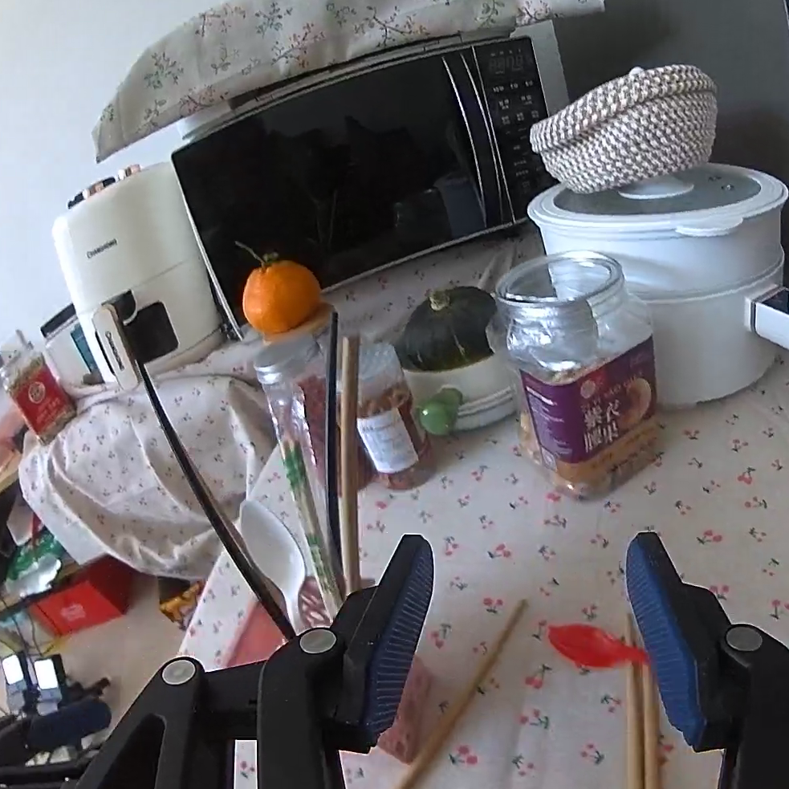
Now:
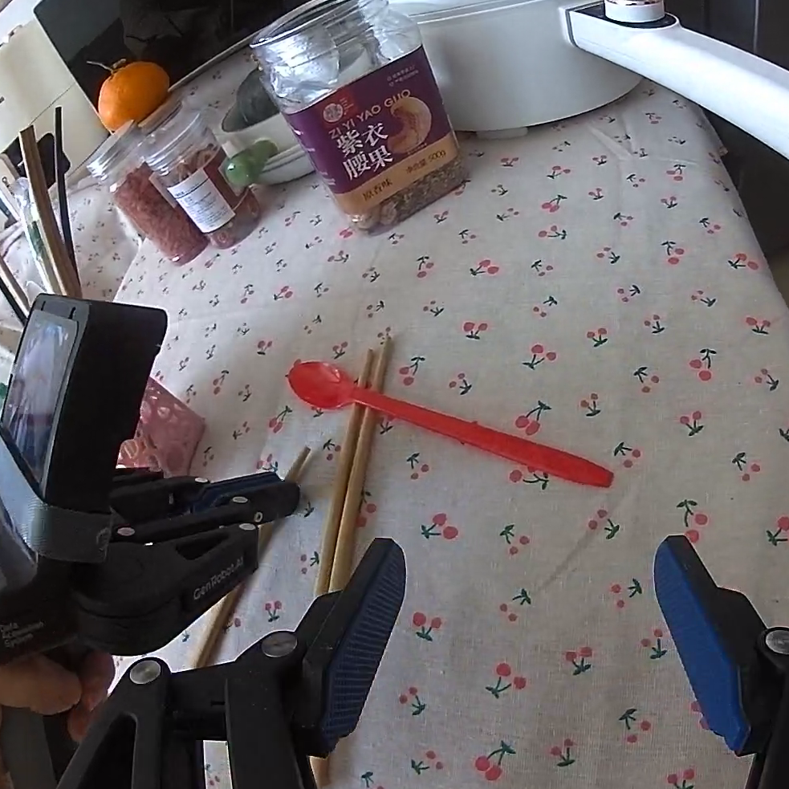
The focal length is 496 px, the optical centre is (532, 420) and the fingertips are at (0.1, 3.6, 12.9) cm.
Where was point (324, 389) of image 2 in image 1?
[595, 650]
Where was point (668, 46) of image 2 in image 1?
out of view
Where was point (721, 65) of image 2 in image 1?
out of view
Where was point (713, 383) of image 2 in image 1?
out of view
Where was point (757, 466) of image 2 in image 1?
out of view
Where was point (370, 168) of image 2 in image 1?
[601, 442]
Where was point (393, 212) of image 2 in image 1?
[608, 482]
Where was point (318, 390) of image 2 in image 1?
[587, 651]
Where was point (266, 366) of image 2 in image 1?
[501, 624]
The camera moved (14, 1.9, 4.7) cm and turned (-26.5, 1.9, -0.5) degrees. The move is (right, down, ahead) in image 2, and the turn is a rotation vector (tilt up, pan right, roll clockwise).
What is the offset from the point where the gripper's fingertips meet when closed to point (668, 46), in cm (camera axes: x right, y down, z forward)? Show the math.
Same point in image 1: out of view, so can't triangulate
Estimated depth: about 19.7 cm
Right of the camera: about 7.1 cm
Down from the camera: about -19.5 cm
Offset = (right, down, depth) - fingertips = (7.1, -19.5, 19.7) - (0.1, 3.6, 12.9) = (7.0, -23.1, 6.8) cm
Would closing now pinch that exact spot? no
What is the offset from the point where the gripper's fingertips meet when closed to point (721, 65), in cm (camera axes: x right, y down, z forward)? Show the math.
Same point in image 1: out of view, so can't triangulate
Estimated depth: about 18.0 cm
Right of the camera: about 9.1 cm
Down from the camera: about -17.1 cm
Offset = (right, down, depth) - fingertips = (9.1, -17.1, 18.0) - (0.1, 3.6, 12.9) = (9.0, -20.7, 5.1) cm
Would closing now pinch that exact spot? no
